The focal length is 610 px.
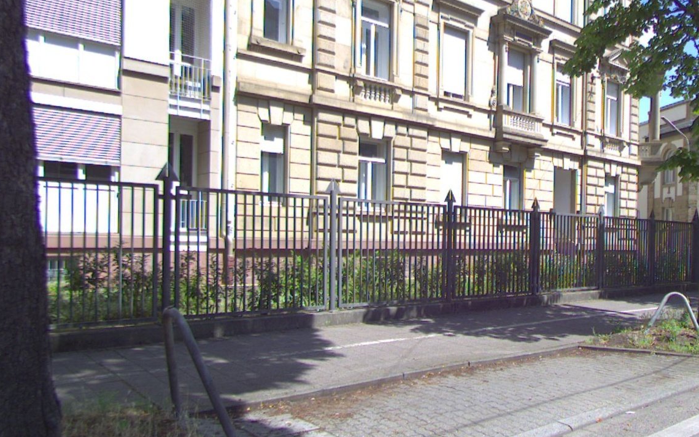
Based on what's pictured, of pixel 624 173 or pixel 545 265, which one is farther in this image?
pixel 624 173

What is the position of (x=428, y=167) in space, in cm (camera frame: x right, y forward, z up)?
(245, 1867, 152)

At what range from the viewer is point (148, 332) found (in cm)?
795

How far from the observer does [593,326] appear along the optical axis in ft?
31.7

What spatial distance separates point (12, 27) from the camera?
3.29 metres

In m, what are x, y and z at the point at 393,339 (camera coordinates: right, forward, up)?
(0.60, 8.19, -1.57)

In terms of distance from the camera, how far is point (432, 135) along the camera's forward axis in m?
18.7

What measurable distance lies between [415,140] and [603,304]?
305 inches

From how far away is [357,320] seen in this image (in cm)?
975

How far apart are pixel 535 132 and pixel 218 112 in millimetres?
11402

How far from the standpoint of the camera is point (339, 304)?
32.0ft

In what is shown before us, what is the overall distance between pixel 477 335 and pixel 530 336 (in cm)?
78

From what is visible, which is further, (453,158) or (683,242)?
(453,158)

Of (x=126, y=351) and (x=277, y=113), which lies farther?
(x=277, y=113)

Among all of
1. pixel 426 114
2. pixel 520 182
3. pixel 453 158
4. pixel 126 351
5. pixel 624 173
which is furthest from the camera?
pixel 624 173

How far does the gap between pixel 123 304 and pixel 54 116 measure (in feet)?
20.1

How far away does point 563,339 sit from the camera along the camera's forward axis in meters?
8.47

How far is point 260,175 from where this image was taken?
15815mm

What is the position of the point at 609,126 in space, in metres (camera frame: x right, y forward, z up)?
(10.93, 24.63, 3.76)

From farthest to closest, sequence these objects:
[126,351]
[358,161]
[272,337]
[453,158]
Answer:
[453,158] > [358,161] > [272,337] > [126,351]

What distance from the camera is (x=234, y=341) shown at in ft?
26.5

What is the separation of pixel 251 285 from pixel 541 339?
4.50m

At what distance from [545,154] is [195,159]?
12.8 m
